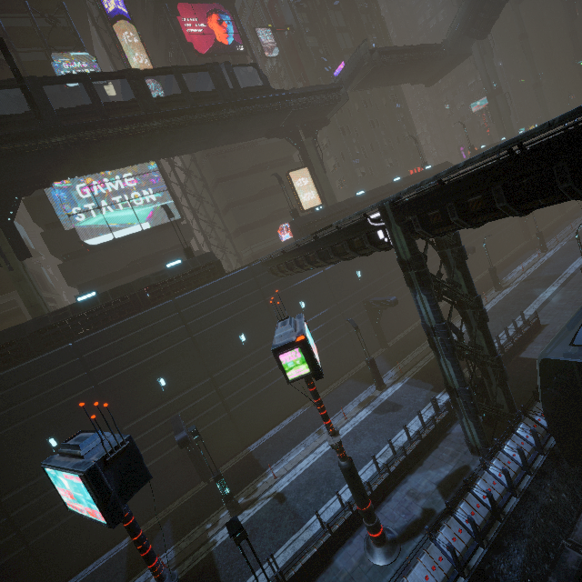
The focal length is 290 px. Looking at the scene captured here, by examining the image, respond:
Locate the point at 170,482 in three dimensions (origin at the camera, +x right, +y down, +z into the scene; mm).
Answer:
(-7802, 12396, 18844)

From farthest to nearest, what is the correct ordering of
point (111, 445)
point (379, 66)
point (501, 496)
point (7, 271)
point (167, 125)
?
1. point (379, 66)
2. point (167, 125)
3. point (7, 271)
4. point (501, 496)
5. point (111, 445)

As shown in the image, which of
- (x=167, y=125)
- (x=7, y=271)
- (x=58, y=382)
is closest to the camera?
(x=58, y=382)

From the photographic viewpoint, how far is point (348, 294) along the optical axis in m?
26.6

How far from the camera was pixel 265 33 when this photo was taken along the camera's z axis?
42750 mm

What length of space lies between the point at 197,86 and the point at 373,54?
19.0 m

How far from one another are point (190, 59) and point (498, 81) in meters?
46.5

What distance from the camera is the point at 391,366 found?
23.5 metres

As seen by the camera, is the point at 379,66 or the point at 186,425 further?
the point at 379,66

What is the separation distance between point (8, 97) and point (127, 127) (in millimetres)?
13375

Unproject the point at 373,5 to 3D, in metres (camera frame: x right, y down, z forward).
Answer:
(13.11, -45.40, 46.34)

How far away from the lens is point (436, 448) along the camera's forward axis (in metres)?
14.4

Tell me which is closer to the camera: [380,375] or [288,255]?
[288,255]

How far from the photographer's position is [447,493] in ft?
39.8

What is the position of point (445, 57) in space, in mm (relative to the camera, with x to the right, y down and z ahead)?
(19532, -29558, 36875)

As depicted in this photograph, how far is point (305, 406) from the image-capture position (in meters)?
23.3

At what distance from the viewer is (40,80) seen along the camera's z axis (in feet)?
57.7

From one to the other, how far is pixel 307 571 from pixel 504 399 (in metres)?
11.3

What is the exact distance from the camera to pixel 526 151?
6883 millimetres

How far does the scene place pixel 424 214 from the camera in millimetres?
10055

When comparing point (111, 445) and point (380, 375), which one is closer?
point (111, 445)

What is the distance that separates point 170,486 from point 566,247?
44.0 m

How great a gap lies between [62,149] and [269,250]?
2051 cm
